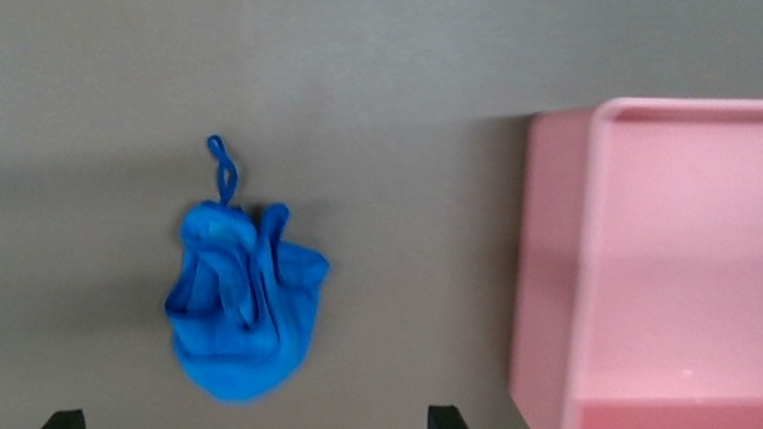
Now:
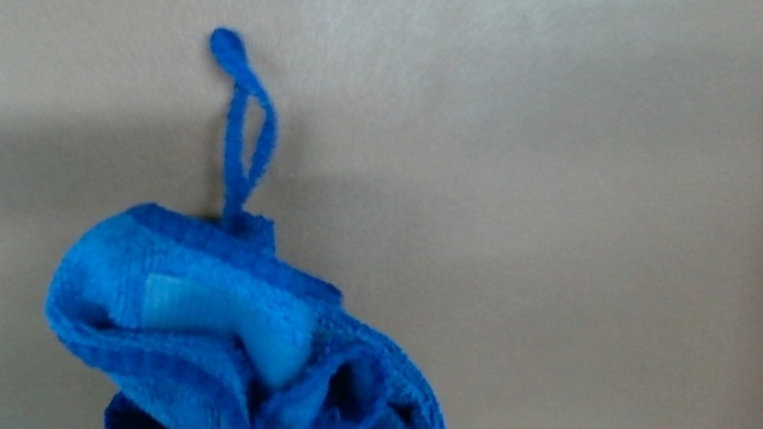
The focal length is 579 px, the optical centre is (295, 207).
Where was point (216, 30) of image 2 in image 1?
[211, 136]
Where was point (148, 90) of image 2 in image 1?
[182, 159]
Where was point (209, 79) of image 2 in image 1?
[206, 155]
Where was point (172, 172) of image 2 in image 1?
[190, 191]
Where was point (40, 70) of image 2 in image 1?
[141, 150]
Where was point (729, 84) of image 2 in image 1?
[426, 162]
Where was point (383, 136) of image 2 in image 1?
[277, 180]
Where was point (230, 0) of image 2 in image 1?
[215, 125]
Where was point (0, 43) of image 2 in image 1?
[126, 140]
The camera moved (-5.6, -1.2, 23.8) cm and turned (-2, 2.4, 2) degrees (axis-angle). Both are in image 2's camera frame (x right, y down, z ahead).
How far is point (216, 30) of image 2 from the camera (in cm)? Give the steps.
In image 1: (211, 136)
Lens distortion: small
Without the rotation = (211, 136) rotated by (2, -2.4, -2) degrees = (183, 118)
Parallax in y = 118 − 30 = 88 px
Pixels from centre = 118 − 207 = -89 px
Depth = (focal length × move down − pixels from centre × move ahead) / parallax = (579 × (-1.2) − (-89) × 23.8) / 88 = (-694.8 − (-2118.2)) / 88 = 1423.4 / 88 = 16.2 cm
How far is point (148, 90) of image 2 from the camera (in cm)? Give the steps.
In image 1: (182, 159)
Lens distortion: small
Without the rotation = (182, 159) rotated by (2, -2.4, -2) degrees = (154, 143)
Parallax in y = 143 − 90 = 53 px
Pixels from centre = 143 − 207 = -64 px
Depth = (focal length × move down − pixels from centre × move ahead) / parallax = (579 × (-1.2) − (-64) × 23.8) / 53 = (-694.8 − (-1523.2)) / 53 = 828.4 / 53 = 15.6 cm
